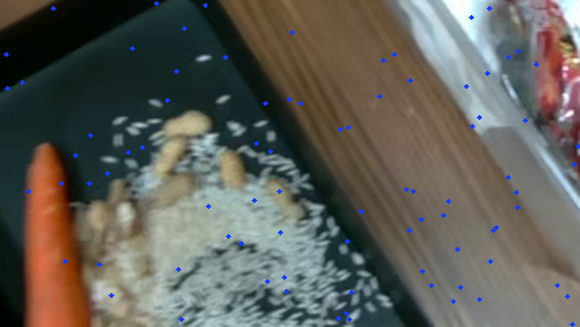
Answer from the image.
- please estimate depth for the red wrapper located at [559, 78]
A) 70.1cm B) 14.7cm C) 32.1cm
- C
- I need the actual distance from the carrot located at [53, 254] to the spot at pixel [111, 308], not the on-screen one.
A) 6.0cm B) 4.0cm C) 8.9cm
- B
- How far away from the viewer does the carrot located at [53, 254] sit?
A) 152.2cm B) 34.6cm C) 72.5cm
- B
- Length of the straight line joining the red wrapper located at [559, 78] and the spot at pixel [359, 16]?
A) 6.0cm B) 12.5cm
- B
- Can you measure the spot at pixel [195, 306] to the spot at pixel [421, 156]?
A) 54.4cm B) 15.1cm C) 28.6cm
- B
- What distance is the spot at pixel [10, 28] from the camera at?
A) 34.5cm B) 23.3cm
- A
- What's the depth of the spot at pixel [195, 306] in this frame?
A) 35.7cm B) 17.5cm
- A
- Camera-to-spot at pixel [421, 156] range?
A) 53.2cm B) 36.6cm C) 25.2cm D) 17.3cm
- B
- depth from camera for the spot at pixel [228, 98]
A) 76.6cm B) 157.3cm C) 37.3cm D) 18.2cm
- C
